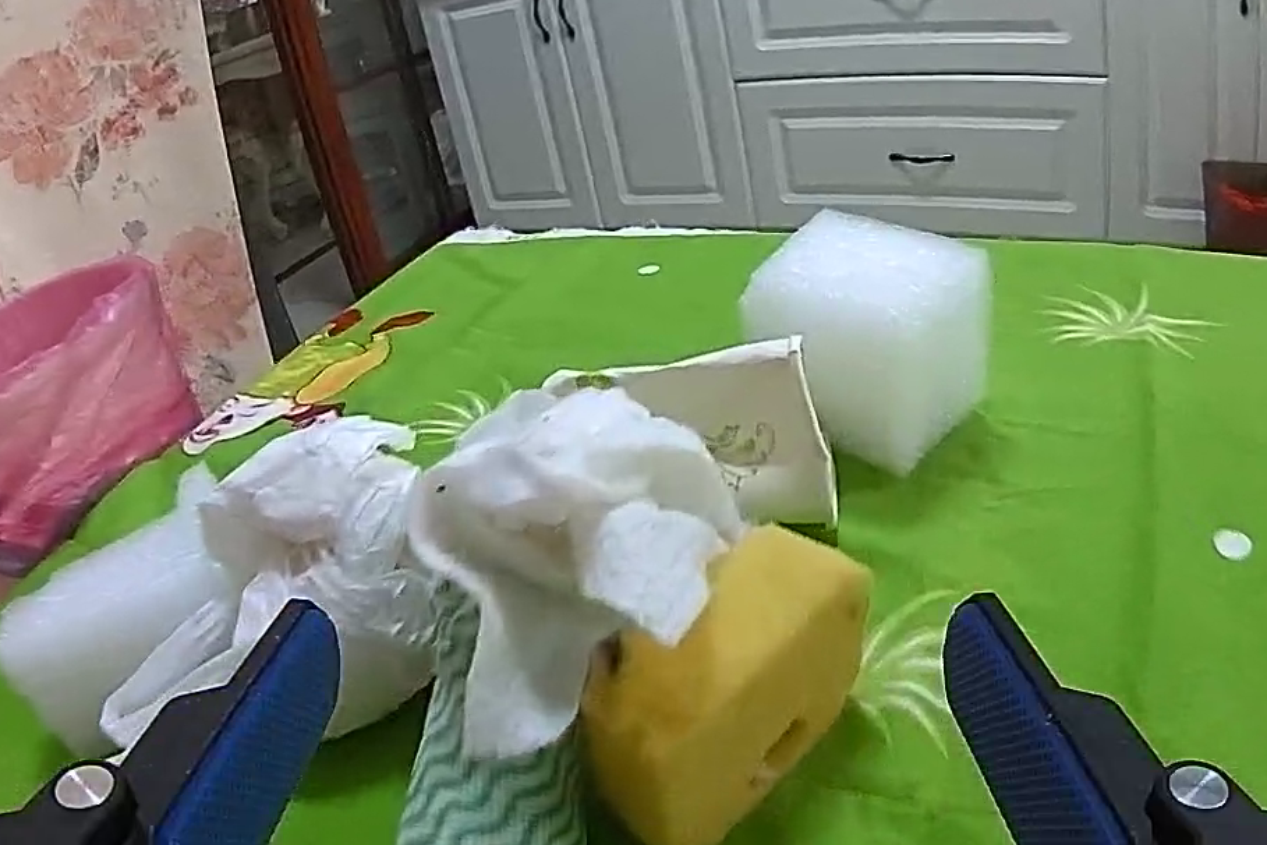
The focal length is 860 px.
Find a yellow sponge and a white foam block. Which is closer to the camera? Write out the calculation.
Yellow sponge: at (694, 727), depth ~ 14.0 cm
White foam block: at (888, 311), depth ~ 23.8 cm
Depths: 14.0 < 23.8
Answer: yellow sponge
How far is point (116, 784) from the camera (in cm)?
6.7
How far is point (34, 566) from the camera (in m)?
0.322
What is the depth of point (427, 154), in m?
2.224
